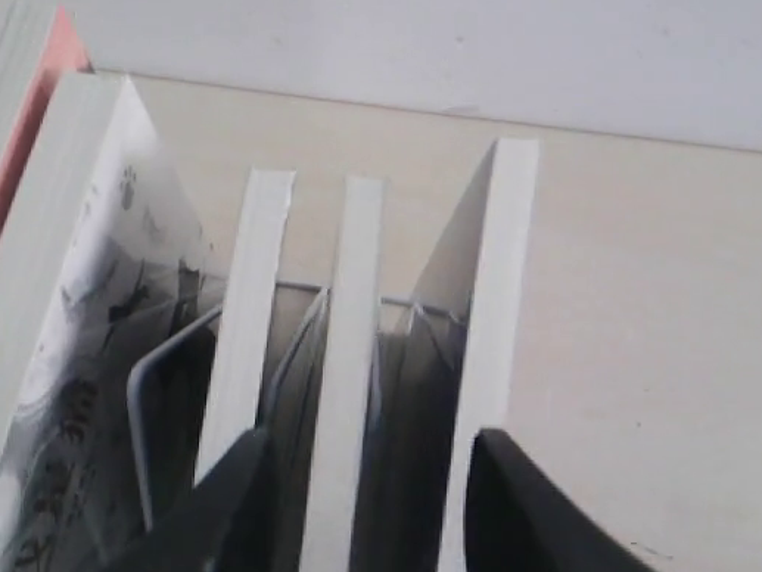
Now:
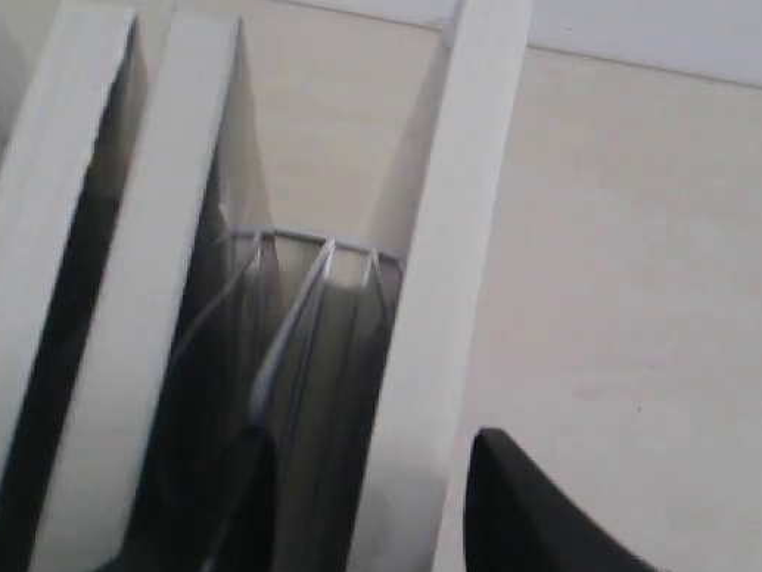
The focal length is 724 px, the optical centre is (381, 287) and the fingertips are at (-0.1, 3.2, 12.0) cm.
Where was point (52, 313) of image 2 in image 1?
[263, 376]
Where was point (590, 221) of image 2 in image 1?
[598, 270]
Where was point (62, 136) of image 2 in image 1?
[261, 254]
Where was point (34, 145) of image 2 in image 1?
[245, 260]
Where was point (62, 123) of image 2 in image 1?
[260, 246]
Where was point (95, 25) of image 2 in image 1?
[272, 183]
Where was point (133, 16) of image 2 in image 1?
[294, 174]
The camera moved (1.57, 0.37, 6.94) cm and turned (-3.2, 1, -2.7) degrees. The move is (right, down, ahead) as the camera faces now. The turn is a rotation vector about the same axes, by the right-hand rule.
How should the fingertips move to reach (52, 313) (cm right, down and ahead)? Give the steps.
Same point in image 1: (263, 376)
Lens distortion: small
Without the rotation = (263, 376) rotated by (3.2, -1, 2.7) degrees = (248, 329)
Shift in x = 248 - 52 = 196 px
Pixels from centre = 248 - 381 = -133 px
Depth = (focal length · move right - pixels from centre · move ahead) / shift = (724 · 1.57 - (-133) · 6.94) / 196 = (1136.68 - (-923.02)) / 196 = 2059.7 / 196 = 10.5 cm
Right of the camera = (x - centre x) · depth / focal length = (52 - 381) · 10.5 / 724 = -4.8 cm
Down from the camera = (y - centre y) · depth / focal length = (313 - 287) · 10.5 / 724 = 0.4 cm
From the fingertips = (right, down, depth) - fingertips = (-4.8, 0.4, 10.5) - (-0.1, 3.2, 12.0) = (-4.7, -2.8, -1.5) cm
Between the fingers? no
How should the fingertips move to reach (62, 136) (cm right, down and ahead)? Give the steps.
Same point in image 1: (261, 254)
Lens distortion: small
Without the rotation = (261, 254) rotated by (3.2, -1, 2.7) degrees = (250, 207)
Shift in x = 250 - 62 = 188 px
Pixels from centre = 250 - 381 = -131 px
Depth = (focal length · move right - pixels from centre · move ahead) / shift = (724 · 1.57 - (-131) · 6.94) / 188 = (1136.68 - (-909.14)) / 188 = 2045.82 / 188 = 10.9 cm
Right of the camera = (x - centre x) · depth / focal length = (62 - 381) · 10.9 / 724 = -4.8 cm
Down from the camera = (y - centre y) · depth / focal length = (136 - 287) · 10.9 / 724 = -2.3 cm
From the fingertips = (right, down, depth) - fingertips = (-4.8, -2.3, 10.9) - (-0.1, 3.2, 12.0) = (-4.7, -5.5, -1.1) cm
Between the fingers? no
